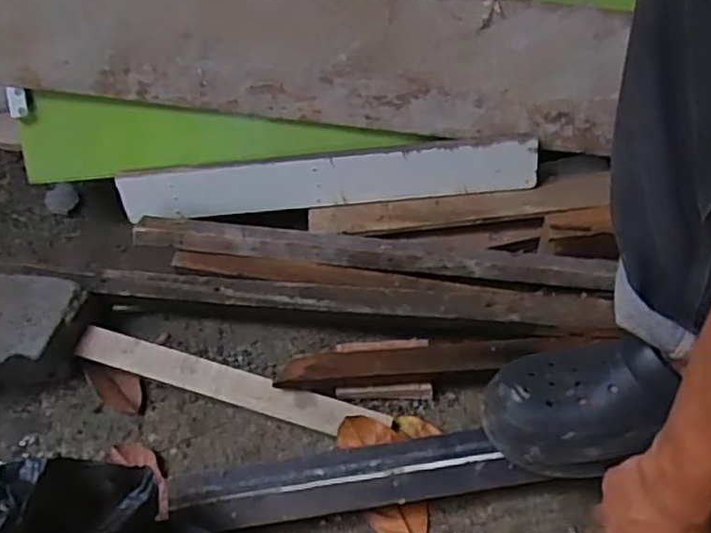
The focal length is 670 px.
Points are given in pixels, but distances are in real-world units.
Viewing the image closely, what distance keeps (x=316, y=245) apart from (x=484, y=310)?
20.2 cm

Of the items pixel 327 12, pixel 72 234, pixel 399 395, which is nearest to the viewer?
pixel 399 395

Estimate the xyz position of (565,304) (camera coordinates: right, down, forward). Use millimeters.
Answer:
(217, 39, 687)

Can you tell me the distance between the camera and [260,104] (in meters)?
0.789

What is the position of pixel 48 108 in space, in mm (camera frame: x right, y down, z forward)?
(-358, -185, 787)

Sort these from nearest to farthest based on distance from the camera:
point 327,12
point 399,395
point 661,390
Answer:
point 661,390
point 399,395
point 327,12

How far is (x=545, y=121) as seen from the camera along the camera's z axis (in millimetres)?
789

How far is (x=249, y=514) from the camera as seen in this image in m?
0.609

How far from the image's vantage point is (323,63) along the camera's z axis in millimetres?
780

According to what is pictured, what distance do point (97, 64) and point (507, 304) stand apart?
21.22 inches

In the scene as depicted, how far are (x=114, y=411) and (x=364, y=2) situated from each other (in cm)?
53.1

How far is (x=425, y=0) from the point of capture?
761 mm

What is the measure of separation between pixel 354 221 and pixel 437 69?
0.205 metres

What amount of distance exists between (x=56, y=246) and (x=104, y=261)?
7.3 centimetres

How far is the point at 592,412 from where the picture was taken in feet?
1.796

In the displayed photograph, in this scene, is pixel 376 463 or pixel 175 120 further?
pixel 175 120

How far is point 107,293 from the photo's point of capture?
2.521 feet

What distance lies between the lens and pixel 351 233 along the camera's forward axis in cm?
78.7

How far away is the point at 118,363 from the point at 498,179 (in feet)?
1.579

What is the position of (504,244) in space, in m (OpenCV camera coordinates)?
(0.180, -0.027, 0.802)

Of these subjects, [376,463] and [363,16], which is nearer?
[376,463]

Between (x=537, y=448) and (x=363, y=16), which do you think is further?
(x=363, y=16)

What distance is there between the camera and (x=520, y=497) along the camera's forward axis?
62.7 centimetres
